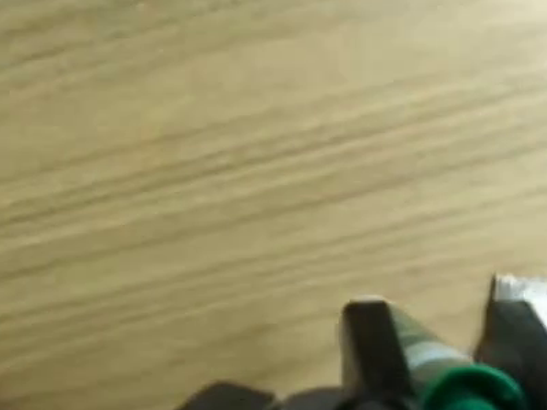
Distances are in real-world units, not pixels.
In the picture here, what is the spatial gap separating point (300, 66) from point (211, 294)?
7.7cm

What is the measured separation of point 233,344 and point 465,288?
7.6cm

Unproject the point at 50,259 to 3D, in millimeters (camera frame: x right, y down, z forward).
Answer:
(-72, 18, 321)

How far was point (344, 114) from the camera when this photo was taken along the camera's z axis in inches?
12.15

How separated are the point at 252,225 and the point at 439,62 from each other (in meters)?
0.075

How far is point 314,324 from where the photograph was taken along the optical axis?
0.320m

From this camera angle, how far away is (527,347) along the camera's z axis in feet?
0.494

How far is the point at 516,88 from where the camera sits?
0.304m

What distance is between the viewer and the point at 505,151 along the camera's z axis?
30.7 cm

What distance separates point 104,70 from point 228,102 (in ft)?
0.128

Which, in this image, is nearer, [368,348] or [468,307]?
[368,348]

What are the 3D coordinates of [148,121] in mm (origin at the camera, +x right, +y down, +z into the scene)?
(-39, -26, 313)

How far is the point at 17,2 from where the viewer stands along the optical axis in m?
0.309

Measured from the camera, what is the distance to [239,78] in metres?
0.309

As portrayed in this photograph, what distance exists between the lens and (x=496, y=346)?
15.8 centimetres

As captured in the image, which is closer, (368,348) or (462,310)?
(368,348)

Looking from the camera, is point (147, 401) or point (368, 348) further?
point (147, 401)

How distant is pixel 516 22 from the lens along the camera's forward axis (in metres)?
0.301

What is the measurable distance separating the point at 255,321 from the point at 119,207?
2.21 inches

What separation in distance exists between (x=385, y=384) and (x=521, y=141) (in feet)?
0.600

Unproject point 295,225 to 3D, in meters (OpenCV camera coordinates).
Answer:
(0.007, 0.007, 0.315)
